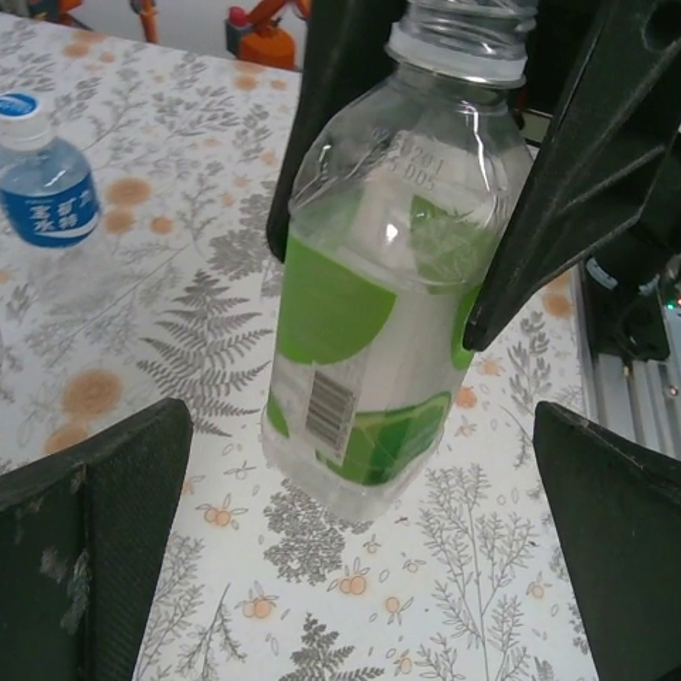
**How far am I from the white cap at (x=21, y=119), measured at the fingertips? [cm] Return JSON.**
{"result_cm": 30.2}

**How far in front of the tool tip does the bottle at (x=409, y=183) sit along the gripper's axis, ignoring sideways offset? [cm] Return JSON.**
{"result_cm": 2.8}

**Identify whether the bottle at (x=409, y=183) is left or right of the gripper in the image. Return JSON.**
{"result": "right"}

